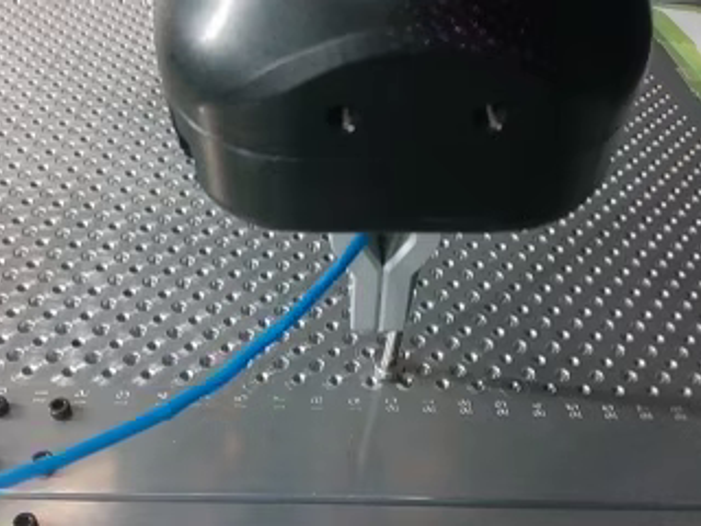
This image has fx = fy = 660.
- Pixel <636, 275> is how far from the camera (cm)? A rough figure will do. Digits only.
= 46
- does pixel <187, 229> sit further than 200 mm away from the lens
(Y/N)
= Y.
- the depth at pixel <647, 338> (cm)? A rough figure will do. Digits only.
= 41
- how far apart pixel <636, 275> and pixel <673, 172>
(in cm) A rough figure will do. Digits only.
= 15
